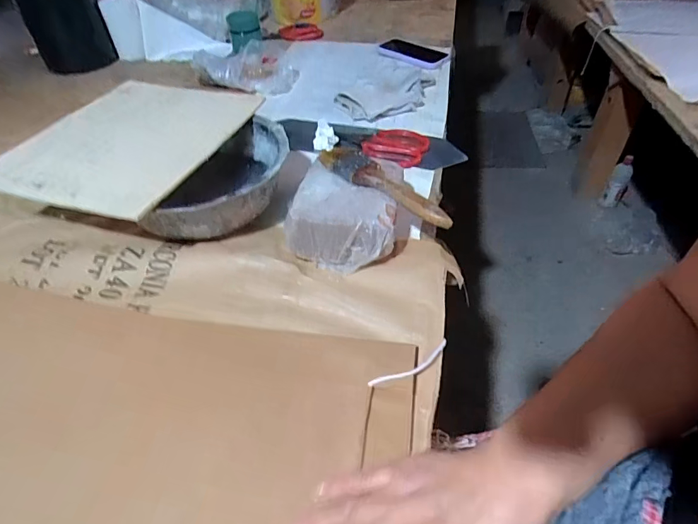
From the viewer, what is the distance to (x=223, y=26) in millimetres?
966

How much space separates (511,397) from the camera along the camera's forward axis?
3.538 ft

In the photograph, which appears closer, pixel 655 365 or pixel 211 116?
pixel 655 365

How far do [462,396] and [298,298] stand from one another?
2.673ft

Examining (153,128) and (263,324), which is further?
(153,128)

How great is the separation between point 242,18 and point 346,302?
2.405 feet

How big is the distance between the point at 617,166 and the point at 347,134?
122.7 cm

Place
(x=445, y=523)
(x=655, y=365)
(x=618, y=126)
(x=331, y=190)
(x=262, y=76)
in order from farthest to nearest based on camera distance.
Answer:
(x=618, y=126)
(x=262, y=76)
(x=331, y=190)
(x=655, y=365)
(x=445, y=523)

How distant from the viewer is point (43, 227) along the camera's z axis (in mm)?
514

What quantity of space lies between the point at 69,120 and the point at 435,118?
542 millimetres

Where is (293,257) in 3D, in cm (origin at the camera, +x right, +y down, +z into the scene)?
(-6.4, -0.5, 46.9)

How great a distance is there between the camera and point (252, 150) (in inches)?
22.79

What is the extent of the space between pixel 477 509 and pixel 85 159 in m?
0.532

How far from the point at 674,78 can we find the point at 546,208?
1.826ft

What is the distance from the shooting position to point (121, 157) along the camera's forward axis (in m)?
0.494

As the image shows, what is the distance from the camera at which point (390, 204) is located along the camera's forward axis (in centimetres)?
44.0

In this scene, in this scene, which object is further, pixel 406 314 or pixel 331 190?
pixel 331 190

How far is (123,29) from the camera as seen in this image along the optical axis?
3.099ft

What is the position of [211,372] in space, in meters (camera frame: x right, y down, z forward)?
(-0.121, 0.097, 0.361)

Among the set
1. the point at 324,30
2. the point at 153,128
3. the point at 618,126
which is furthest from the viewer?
the point at 618,126

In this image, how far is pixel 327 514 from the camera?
27.2cm

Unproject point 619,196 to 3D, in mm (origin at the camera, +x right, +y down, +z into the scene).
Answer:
(980, -237, 1490)

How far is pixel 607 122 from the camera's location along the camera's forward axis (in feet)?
4.444
